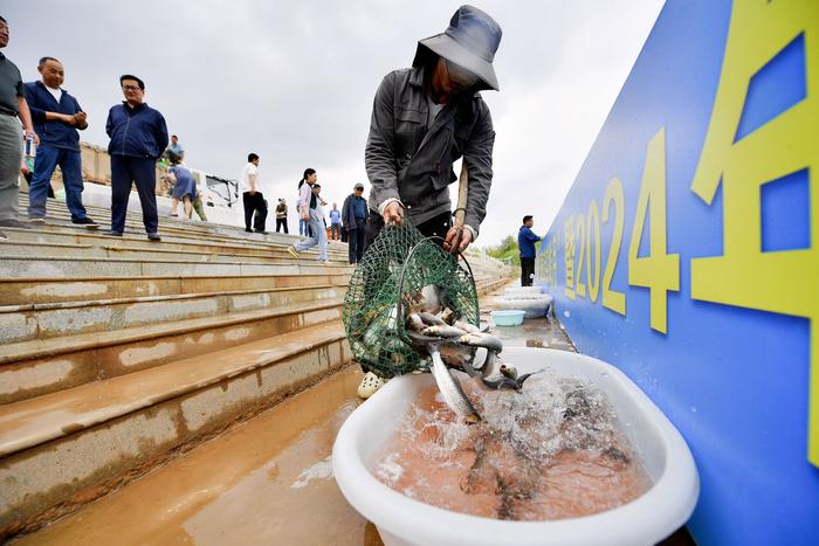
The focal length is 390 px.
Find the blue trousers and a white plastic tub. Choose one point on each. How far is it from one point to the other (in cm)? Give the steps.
Blue trousers: pixel (123, 189), depth ≈ 400.3 cm
White plastic tub: pixel (527, 304), depth ≈ 482.9 cm
Gap across the image ≈ 457.9 cm
Depth gap = 482.9 - 400.3 = 82.6 cm
Distance = √(gap across the image² + depth gap²) = √(457.9² + 82.6²) = 465.3 cm
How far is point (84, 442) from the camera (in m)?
1.65
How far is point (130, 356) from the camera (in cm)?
218.3
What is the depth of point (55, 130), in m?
4.01
